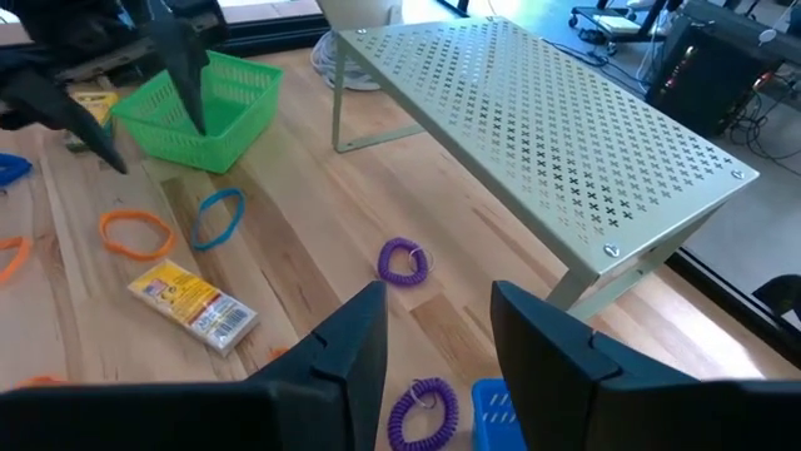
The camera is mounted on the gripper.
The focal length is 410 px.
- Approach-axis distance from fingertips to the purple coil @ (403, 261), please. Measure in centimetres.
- 25.0 centimeters
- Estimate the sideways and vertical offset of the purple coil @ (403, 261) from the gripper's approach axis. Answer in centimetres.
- left: 1.6 centimeters / down: 11.0 centimeters
